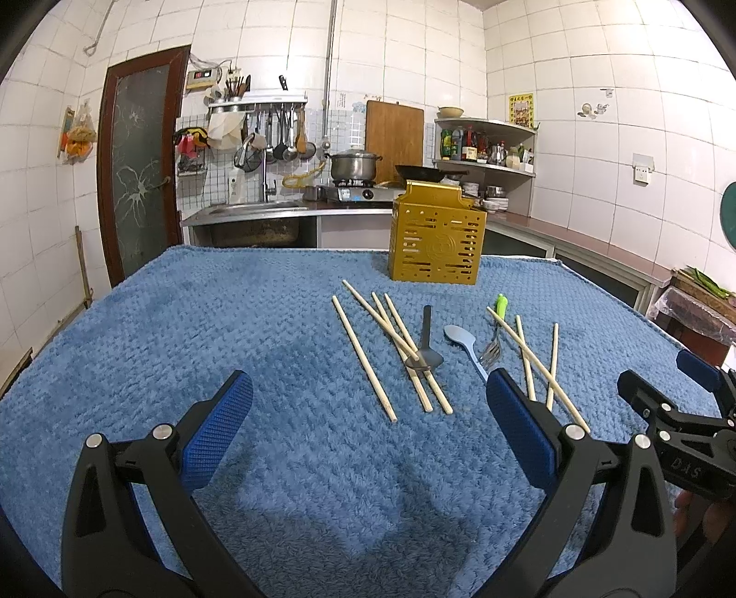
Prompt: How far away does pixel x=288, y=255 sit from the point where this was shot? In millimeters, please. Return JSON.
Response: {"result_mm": 568}

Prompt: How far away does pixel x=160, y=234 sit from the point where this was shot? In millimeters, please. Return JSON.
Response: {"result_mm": 1449}

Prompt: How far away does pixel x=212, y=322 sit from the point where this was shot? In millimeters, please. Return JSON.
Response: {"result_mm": 310}

